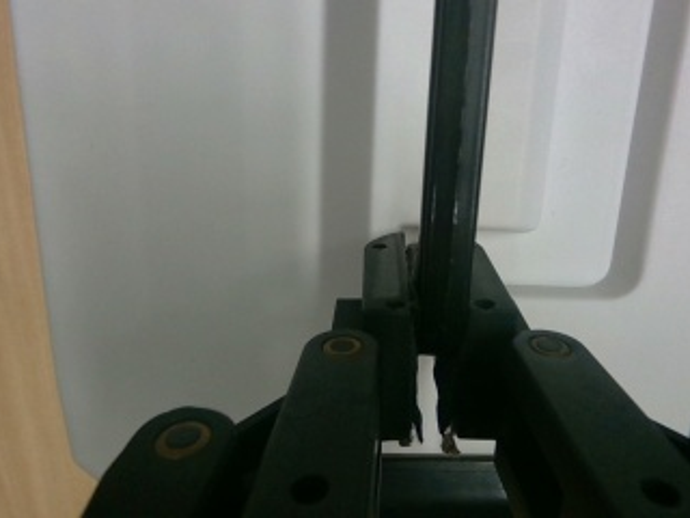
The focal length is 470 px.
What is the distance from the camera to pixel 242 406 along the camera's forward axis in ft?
0.578

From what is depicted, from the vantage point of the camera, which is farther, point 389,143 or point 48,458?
point 48,458

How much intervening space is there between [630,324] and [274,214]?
0.134 meters

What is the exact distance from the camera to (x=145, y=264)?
6.65 inches

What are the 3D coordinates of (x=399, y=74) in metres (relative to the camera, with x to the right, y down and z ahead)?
(0.018, -0.059, 0.148)

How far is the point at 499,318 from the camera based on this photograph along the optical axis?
8.1 cm

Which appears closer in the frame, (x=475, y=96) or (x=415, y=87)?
(x=475, y=96)

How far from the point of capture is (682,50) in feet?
0.472

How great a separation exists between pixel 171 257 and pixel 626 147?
163 millimetres

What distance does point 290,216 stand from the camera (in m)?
0.164

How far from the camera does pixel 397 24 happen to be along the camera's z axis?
144 mm

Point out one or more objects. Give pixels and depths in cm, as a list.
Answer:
- bar (453,160): 8.0 cm

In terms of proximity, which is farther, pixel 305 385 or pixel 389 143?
pixel 389 143

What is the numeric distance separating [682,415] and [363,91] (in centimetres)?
16.7

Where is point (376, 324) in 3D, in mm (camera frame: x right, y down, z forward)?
(6, 12, 82)

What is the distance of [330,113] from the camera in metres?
0.153

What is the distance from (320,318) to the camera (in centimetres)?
16.9

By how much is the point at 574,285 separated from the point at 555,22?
0.290 ft
